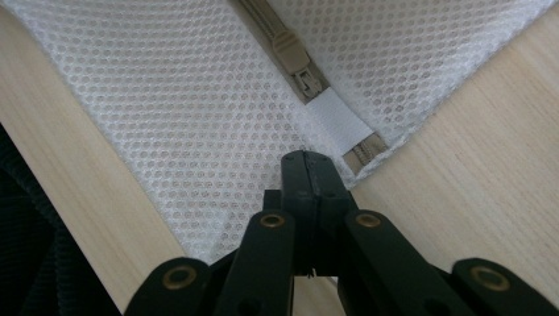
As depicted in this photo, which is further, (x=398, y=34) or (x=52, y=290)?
(x=52, y=290)

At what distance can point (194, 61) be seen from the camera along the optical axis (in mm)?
122

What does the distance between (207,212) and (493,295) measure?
94 mm

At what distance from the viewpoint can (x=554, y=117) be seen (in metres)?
0.11

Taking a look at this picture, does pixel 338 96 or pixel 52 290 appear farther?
pixel 52 290

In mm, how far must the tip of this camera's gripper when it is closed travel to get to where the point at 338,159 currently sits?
16

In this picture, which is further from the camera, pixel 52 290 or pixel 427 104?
pixel 52 290

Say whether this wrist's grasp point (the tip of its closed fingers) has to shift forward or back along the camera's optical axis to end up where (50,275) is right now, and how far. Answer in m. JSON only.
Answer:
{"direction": "forward", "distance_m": 0.037}

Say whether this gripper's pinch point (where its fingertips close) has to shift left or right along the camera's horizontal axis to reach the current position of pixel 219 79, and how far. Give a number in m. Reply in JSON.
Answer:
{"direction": "left", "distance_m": 0.034}

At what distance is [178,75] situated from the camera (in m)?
0.12

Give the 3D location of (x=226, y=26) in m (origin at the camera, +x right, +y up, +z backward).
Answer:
(-0.023, 0.056, -0.123)

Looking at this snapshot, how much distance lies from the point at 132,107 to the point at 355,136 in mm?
95

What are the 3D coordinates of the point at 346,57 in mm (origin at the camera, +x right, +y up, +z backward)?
(27, 41, -117)

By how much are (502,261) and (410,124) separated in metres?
0.06

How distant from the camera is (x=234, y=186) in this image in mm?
115

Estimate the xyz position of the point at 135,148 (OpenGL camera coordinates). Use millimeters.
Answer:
(-62, 4, -122)

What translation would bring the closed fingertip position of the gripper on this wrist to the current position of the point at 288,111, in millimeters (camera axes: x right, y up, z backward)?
(-5, 25, -3)

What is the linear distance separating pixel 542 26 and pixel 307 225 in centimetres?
12.4

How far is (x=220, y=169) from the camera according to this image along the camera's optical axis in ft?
0.38

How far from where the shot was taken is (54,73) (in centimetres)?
12.9

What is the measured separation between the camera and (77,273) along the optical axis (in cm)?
12.3

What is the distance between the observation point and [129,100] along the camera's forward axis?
4.87 inches

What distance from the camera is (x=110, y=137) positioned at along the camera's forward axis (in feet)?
0.41

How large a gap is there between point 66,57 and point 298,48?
0.10 m

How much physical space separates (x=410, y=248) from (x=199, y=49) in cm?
11.0
